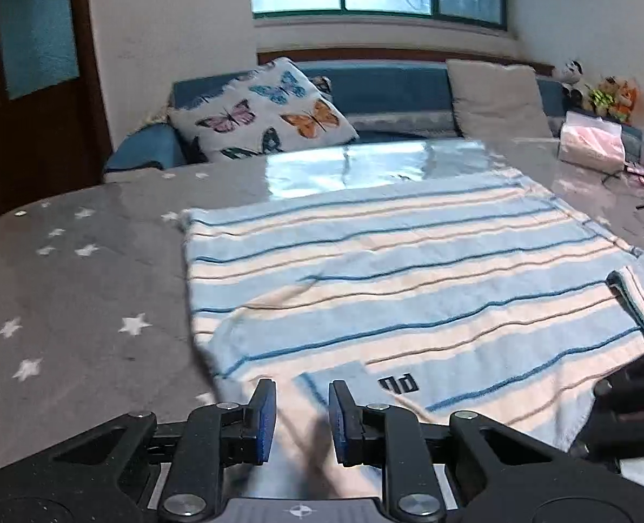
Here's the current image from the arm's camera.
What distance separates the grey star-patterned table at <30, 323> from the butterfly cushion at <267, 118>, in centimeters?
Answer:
135.3
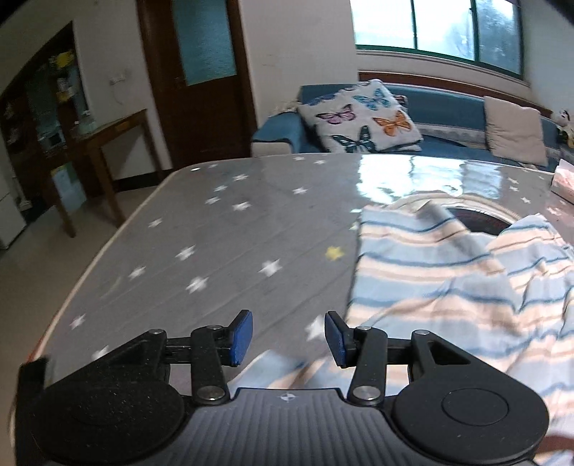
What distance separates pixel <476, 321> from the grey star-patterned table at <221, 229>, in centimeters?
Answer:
34.4
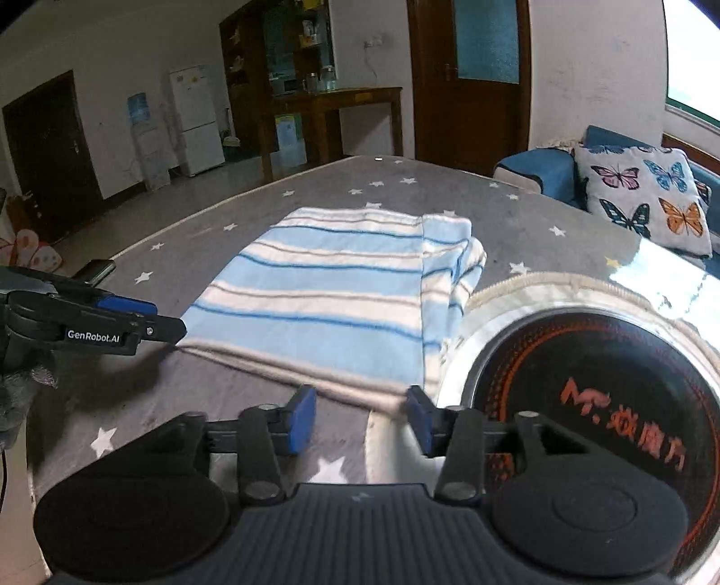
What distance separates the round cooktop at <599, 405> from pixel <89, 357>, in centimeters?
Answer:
41.7
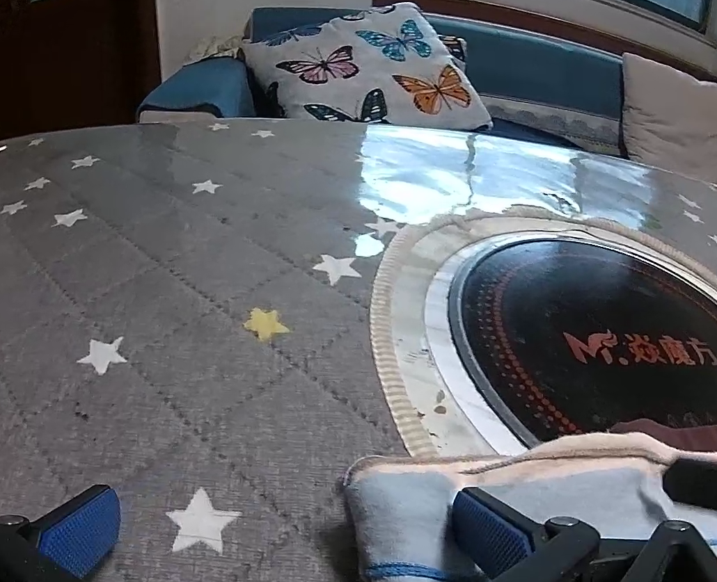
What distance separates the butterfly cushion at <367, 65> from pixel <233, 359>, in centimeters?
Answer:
136.4
